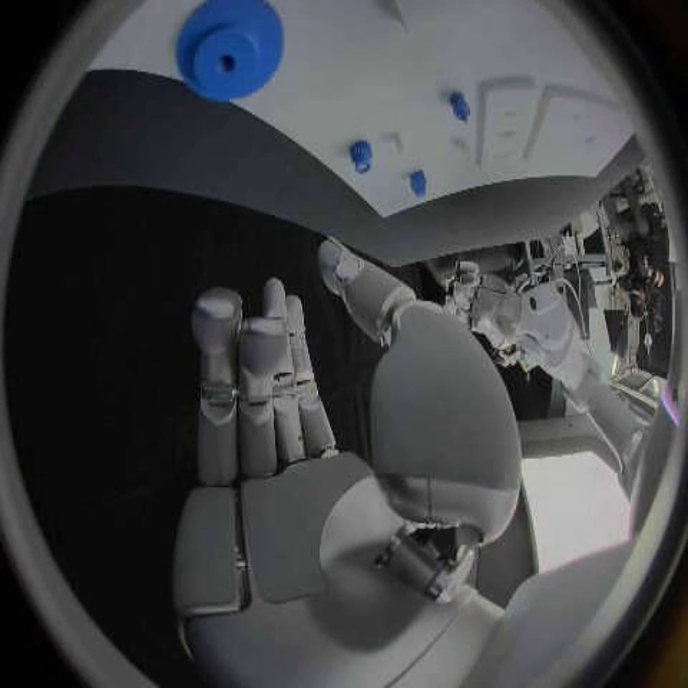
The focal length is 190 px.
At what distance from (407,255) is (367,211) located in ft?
1.223

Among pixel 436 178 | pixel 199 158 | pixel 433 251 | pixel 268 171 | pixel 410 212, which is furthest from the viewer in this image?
pixel 433 251

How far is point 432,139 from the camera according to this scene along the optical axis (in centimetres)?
14.2

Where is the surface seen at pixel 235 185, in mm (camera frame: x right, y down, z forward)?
(-118, -145, 175)

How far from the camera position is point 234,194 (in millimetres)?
188

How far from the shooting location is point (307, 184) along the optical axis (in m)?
0.210

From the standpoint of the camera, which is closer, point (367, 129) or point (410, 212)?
point (367, 129)

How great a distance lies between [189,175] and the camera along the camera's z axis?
5.20 inches

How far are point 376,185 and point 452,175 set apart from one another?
0.352 ft

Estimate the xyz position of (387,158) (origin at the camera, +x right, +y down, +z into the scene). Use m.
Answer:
(0.055, -0.165, 0.174)

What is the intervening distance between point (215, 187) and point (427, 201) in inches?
12.53

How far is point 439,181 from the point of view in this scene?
0.212 meters

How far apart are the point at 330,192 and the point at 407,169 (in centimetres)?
10.6

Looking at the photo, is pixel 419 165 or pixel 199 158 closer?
pixel 199 158

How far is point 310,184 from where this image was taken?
211 millimetres

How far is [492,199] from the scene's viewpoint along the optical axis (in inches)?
9.84

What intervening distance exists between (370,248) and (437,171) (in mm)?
318

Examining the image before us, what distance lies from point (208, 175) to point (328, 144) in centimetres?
12.7

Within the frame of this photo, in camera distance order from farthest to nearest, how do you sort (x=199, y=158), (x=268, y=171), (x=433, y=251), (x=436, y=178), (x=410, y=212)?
(x=433, y=251), (x=410, y=212), (x=436, y=178), (x=268, y=171), (x=199, y=158)

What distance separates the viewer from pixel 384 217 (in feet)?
1.079

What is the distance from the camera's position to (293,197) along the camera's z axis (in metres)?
0.228

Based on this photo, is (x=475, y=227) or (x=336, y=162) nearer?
(x=336, y=162)

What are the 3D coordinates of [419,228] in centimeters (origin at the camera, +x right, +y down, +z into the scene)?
(18.7, -21.2, 39.6)
